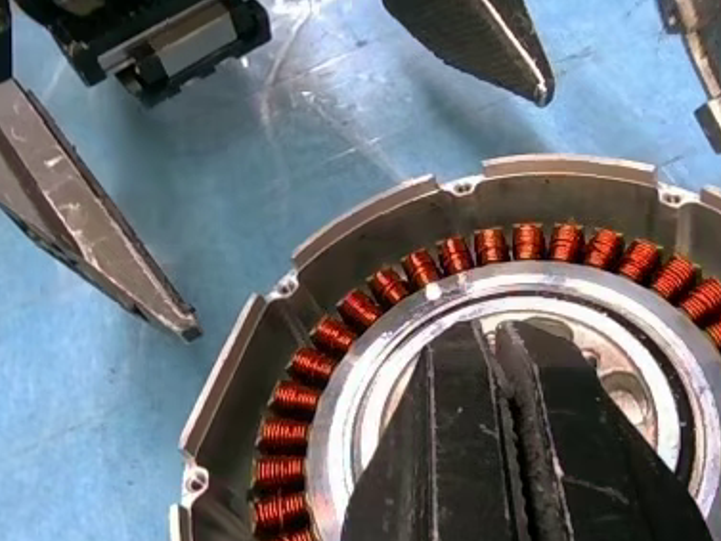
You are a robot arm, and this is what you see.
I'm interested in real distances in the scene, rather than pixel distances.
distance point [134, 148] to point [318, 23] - 6.5cm
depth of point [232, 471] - 11.6cm
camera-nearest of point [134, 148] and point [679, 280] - Point [679, 280]
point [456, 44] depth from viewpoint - 15.0cm
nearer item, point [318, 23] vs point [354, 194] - Point [354, 194]
